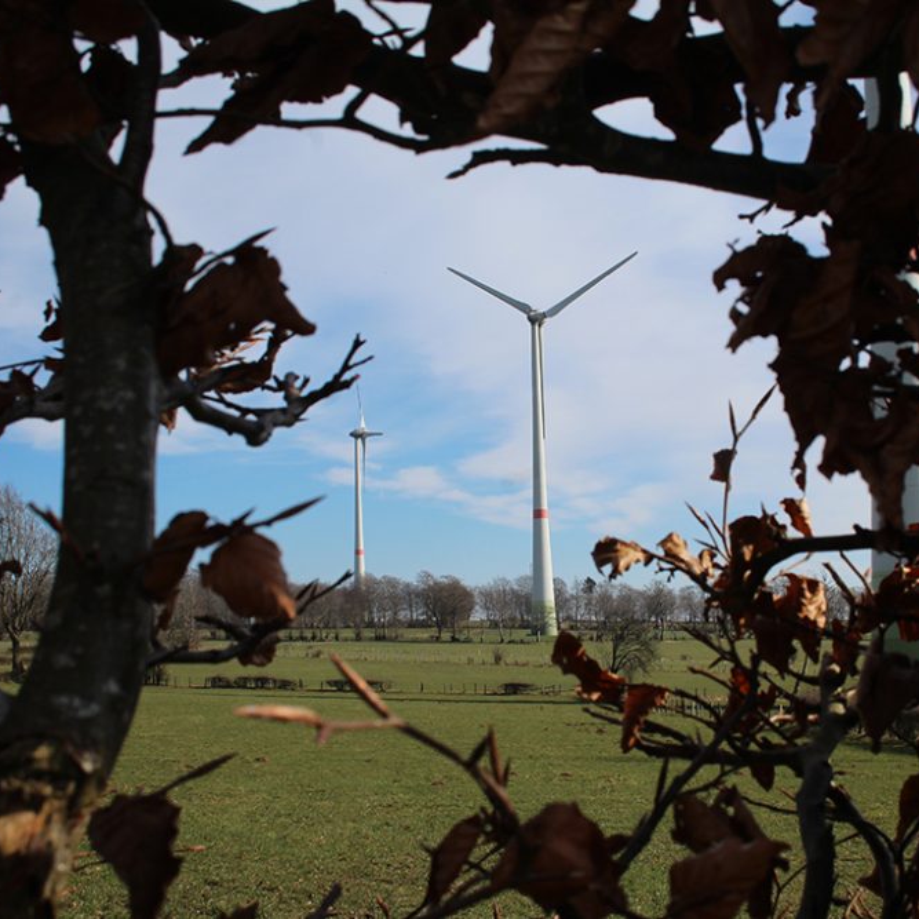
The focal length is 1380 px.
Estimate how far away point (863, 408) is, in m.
0.826
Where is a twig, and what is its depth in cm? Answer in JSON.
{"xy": [307, 123], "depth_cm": 80.5}
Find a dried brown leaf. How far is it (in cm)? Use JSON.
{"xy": [226, 310], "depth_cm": 79.8}
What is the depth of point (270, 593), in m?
0.787
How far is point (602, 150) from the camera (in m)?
0.833
